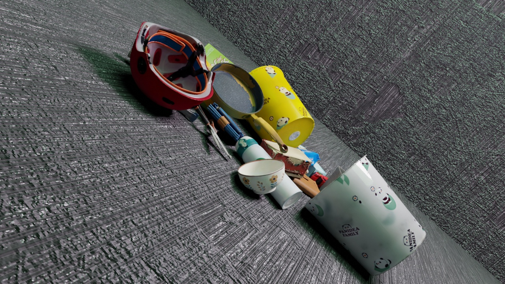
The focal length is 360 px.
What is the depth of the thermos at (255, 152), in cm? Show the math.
Opposite edges: (238, 140), (295, 203)
Physical span across the view ≈ 22.6 cm
Apparent span = sqrt((295 - 238)^2 + (203 - 140)^2) = 85 px
Depth = focal length * physical span / apparent span = 360 * 22.6 / 85 = 95.7 cm
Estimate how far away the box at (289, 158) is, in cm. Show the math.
Opposite edges: (262, 139), (301, 177)
Physical span across the view ≈ 16.7 cm
Apparent span = sqrt((301 - 262)^2 + (177 - 139)^2) = 54 px
Depth = focal length * physical span / apparent span = 360 * 16.7 / 54 = 111.3 cm
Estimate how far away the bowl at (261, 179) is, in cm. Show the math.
Opposite edges: (238, 174), (285, 174)
Physical span across the view ≈ 11.4 cm
Apparent span = 285 - 238 = 47 px
Depth = focal length * physical span / apparent span = 360 * 11.4 / 47 = 87.3 cm
